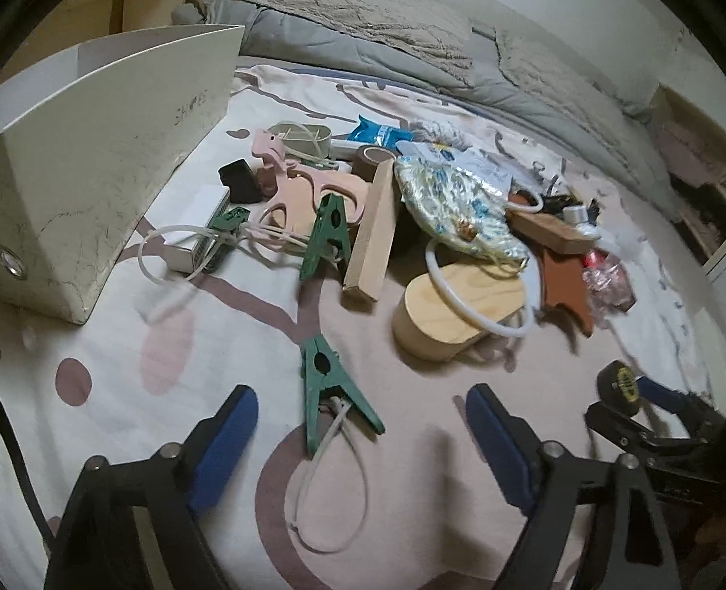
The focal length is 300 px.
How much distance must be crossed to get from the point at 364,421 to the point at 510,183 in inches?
11.03

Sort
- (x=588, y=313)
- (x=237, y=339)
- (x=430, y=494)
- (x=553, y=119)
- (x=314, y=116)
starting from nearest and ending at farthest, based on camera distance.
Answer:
(x=430, y=494), (x=237, y=339), (x=588, y=313), (x=314, y=116), (x=553, y=119)

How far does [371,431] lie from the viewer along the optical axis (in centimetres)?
12.0

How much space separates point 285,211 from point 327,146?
0.109 meters

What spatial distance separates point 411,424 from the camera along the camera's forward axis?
0.126 meters

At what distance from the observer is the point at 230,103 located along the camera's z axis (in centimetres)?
29.4

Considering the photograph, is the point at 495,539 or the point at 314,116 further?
the point at 314,116

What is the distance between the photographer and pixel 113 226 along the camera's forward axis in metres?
0.124

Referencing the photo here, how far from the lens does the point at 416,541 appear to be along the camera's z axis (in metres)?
0.092

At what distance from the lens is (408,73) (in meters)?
0.581

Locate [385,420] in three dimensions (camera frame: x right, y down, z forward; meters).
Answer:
(0.010, 0.055, 0.125)

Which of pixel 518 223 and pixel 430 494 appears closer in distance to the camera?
pixel 430 494

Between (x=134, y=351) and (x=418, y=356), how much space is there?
0.142m

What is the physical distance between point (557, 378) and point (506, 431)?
0.116 m

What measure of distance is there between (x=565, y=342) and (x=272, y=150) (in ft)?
0.816

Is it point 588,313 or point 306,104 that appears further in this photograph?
point 306,104

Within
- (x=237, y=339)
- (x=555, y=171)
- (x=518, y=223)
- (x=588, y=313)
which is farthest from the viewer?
(x=555, y=171)

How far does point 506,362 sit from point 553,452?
0.100 meters

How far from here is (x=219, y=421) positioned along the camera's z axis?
82 mm

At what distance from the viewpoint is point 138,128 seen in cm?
11.5

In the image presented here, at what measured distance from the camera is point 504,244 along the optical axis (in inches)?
7.36

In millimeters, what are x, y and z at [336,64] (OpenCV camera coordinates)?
(-60, -543, 549)

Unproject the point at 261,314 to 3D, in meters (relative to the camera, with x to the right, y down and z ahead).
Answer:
(-0.050, 0.009, 0.141)
